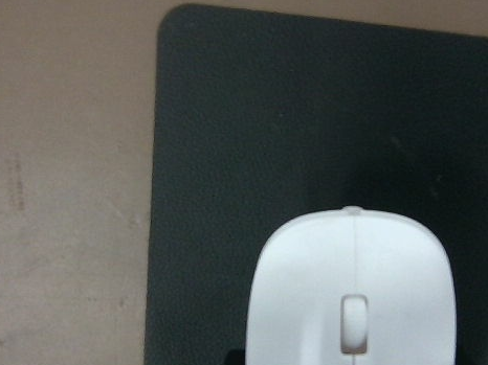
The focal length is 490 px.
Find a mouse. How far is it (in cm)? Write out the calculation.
Location: (351, 335)
Edge pixels: (247, 326), (455, 326)
Size in pixels = 455 − 247 = 208 px
Actual size ≈ 5.8 cm
Depth = focal length × actual size / size in pixels = 490 × 5.8 / 208 = 13.7 cm
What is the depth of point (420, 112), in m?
0.171
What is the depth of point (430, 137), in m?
0.173
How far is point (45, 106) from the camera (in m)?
0.167
